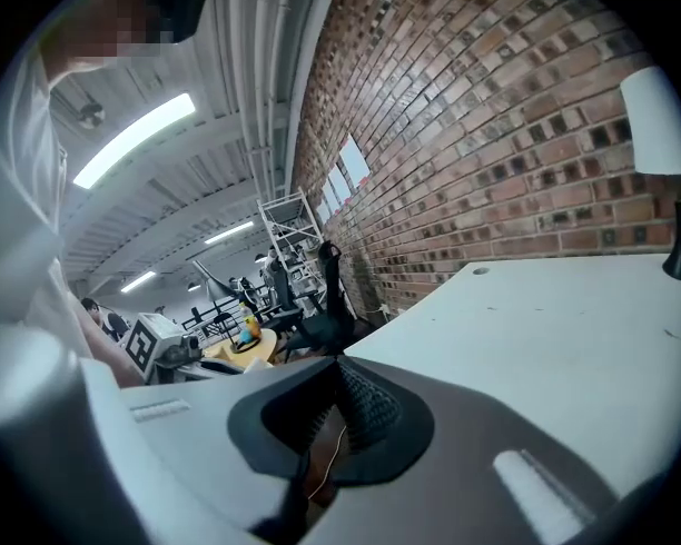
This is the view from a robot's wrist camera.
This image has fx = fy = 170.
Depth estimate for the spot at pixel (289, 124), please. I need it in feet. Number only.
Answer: 5.3
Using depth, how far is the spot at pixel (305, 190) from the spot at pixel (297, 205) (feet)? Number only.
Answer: 1.2
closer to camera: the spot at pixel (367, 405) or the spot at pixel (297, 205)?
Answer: spot at pixel (367, 405)
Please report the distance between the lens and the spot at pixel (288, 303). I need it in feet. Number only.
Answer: 6.5
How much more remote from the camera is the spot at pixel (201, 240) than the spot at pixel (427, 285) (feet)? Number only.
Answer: 8.7
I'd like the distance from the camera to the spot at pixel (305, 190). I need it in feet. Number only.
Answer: 7.1
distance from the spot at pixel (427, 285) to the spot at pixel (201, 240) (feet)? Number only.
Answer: 16.3
